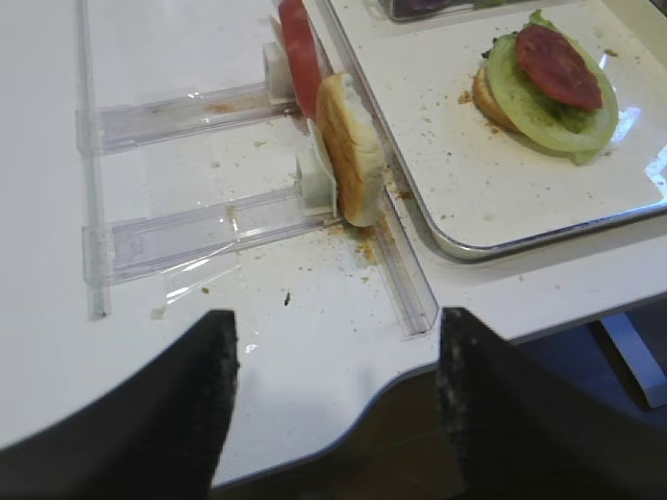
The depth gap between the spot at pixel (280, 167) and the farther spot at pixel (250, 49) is 6.4 cm.
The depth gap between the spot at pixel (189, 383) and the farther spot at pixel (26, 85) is 30.0 cm.
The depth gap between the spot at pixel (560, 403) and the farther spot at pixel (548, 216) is 25.0 cm.
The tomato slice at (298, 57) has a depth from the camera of 31.5 cm.
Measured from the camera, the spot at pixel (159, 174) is 34.3 cm away.
